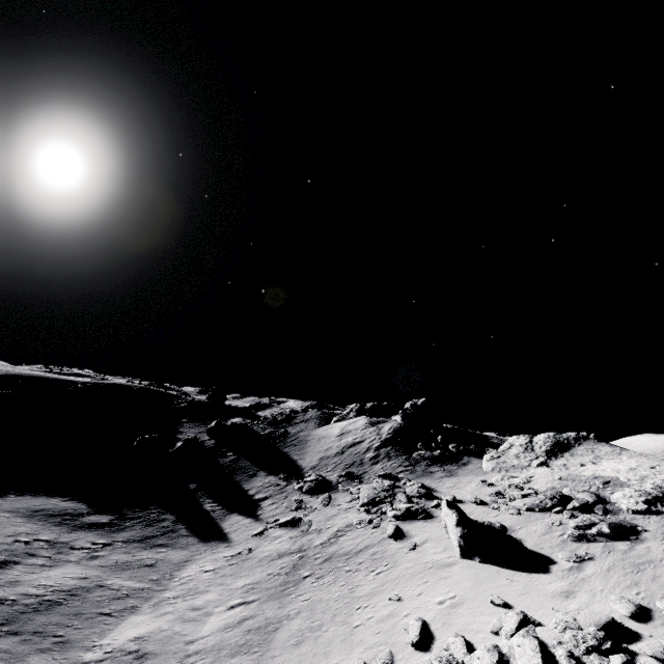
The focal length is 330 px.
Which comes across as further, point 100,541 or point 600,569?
point 100,541

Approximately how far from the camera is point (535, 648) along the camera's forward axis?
9516 mm

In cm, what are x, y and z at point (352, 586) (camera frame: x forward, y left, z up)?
(1606, -98, -1232)

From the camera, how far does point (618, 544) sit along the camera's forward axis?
1412cm

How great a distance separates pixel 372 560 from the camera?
17828mm

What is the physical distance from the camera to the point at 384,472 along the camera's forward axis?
28.5m

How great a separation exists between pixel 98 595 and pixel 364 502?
15.7 meters

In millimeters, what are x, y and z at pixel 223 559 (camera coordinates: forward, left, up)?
(20094, 6562, -13783)

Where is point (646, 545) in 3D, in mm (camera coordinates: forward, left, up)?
(13711, -13004, -8805)

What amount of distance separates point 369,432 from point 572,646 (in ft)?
91.7

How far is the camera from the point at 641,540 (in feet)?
46.4

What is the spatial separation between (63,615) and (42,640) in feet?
5.05

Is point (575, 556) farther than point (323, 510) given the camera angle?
No

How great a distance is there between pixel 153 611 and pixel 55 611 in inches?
154

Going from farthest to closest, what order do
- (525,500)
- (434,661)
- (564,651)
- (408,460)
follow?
(408,460) → (525,500) → (434,661) → (564,651)

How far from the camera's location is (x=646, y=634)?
962cm

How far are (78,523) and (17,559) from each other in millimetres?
5571

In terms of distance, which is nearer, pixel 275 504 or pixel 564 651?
pixel 564 651

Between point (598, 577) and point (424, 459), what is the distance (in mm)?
18194

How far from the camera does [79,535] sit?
2134 cm

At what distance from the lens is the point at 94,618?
14461 millimetres

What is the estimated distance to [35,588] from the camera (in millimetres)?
15586

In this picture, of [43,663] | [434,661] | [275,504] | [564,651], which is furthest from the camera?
[275,504]
